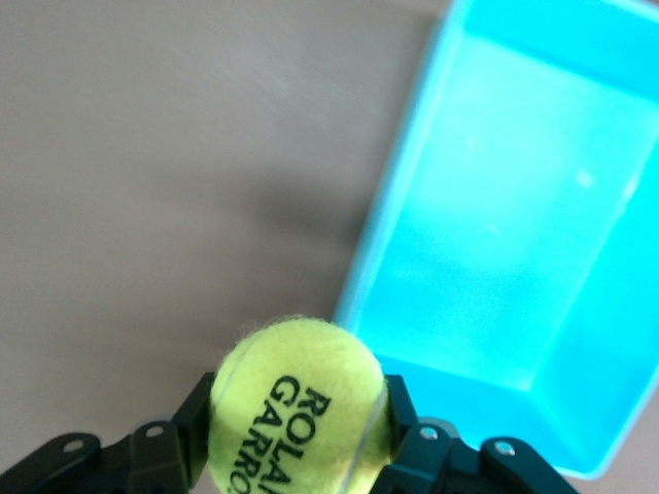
Between point 270,150 and point 88,446, the nearer to the camera turns out to be point 88,446.
Measured point to point, the tennis ball at 299,407 and point 435,348 are 0.30 m apart.
From where the picture was taken, the tennis ball at 299,407 is about 0.13 m away.
Looking through the camera, point 15,286 is about 0.36 m away.
The camera is separated from point 435,348 by 0.40 m.
Measured point to point, point 15,286 and point 270,150 are 0.26 m apart.
Point 131,287 sits 0.37 m from the camera.
